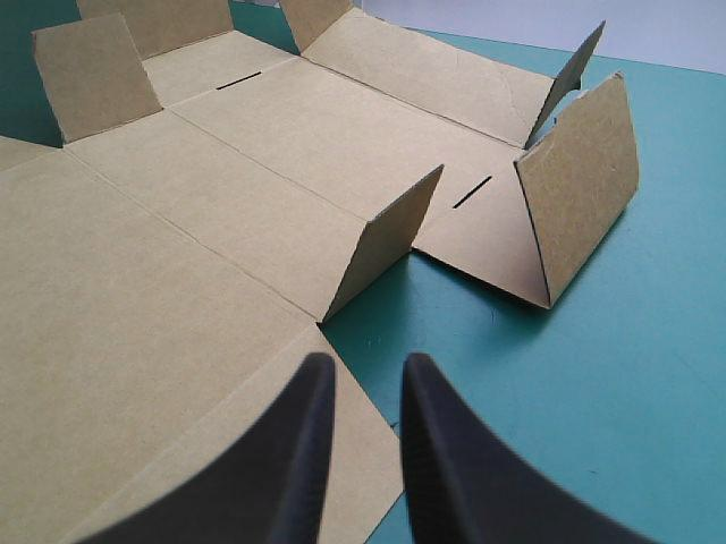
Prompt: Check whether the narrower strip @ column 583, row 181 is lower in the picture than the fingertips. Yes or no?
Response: No.

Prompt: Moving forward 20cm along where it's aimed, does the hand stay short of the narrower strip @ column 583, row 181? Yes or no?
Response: Yes

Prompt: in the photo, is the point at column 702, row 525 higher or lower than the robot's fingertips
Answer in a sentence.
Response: In the photo, the point at column 702, row 525 appears lower than the robot's fingertips.

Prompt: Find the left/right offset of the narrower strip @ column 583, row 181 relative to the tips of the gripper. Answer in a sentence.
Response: The left-right offset of the narrower strip @ column 583, row 181 with respect to the end effector is 0.149m to the right.

